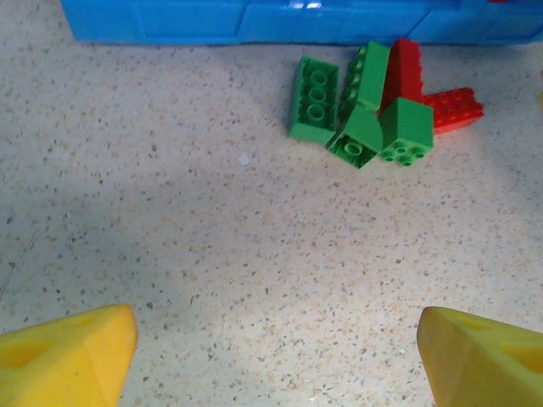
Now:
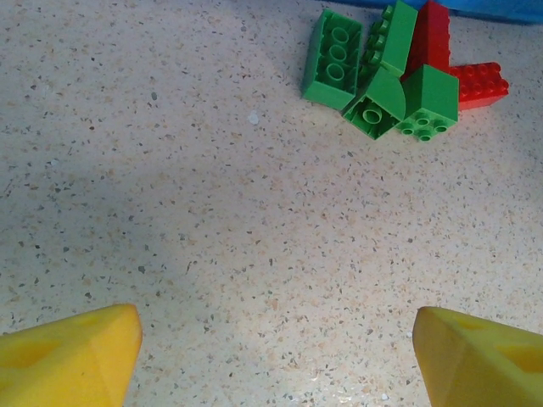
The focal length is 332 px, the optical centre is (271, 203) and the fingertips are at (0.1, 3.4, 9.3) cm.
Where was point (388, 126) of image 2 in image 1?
[368, 157]
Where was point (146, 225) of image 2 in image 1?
[152, 265]
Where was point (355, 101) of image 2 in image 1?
[336, 137]
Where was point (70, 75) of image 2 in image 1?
[81, 137]
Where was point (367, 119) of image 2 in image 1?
[350, 151]
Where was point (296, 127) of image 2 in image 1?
[284, 164]
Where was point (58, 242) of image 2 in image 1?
[76, 286]
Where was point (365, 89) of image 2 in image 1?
[343, 126]
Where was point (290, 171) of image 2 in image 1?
[280, 205]
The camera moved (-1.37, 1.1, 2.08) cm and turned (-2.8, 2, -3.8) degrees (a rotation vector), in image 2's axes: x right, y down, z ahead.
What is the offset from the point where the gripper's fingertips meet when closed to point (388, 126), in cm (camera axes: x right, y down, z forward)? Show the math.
In image 1: (368, 157)
Lens distortion: small
Corrected for the turn = (368, 157) rotated by (2.8, -2, 3.8) degrees = (360, 147)
Disparity in x = 360 - 388 = -28 px
Pixels from centre = 360 - 271 = 89 px
Depth = (focal length · move right - pixels from centre · move ahead) / disparity = (332 · (-1.37) - 89 · 2.08) / (-28) = (-454.84 - 185.12) / (-28) = -639.96 / (-28) = 22.9 cm
Right of the camera = (x - centre x) · depth / focal length = (388 - 271) · 22.9 / 332 = 8.1 cm
Down from the camera = (y - centre y) · depth / focal length = (126 - 203) · 22.9 / 332 = -5.3 cm
From the fingertips = (right, down, depth) - fingertips = (8.1, -5.3, 22.9) - (0.1, 3.4, 9.3) = (8.0, -8.7, 13.6) cm
Is that point where the fingertips would close? no
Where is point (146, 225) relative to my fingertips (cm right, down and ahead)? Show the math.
In image 1: (152, 265)
Lens distortion: small
Corrected for the turn = (152, 265) rotated by (2.8, -2, 3.8) degrees = (136, 241)
Disparity in y = 241 - 225 = 16 px
Pixels from centre = 241 - 203 = 38 px
Depth = (focal length · move down - pixels from centre · move ahead) / disparity = (332 · 1.1 - 38 · 2.08) / 16 = (365.2 - 79.04) / 16 = 286.16 / 16 = 17.9 cm
Right of the camera = (x - centre x) · depth / focal length = (146 - 271) · 17.9 / 332 = -6.7 cm
Down from the camera = (y - centre y) · depth / focal length = (225 - 203) · 17.9 / 332 = 1.2 cm
From the fingertips = (right, down, depth) - fingertips = (-6.7, 1.2, 17.9) - (0.1, 3.4, 9.3) = (-6.8, -2.2, 8.6) cm
Is that point where the fingertips would close? no
